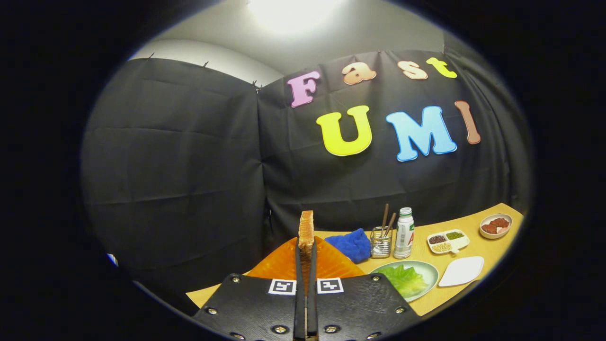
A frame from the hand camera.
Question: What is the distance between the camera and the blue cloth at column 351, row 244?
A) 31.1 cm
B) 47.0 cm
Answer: B)

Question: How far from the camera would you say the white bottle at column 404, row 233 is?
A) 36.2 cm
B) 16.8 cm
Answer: A)

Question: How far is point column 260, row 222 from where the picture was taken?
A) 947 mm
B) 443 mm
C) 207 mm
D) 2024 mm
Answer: A)

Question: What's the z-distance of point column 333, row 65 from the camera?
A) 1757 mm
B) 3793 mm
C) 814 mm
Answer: C)

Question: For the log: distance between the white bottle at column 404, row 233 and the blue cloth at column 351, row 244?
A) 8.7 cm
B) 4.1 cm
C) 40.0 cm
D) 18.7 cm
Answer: D)

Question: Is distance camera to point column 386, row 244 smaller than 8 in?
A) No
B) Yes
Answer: A)

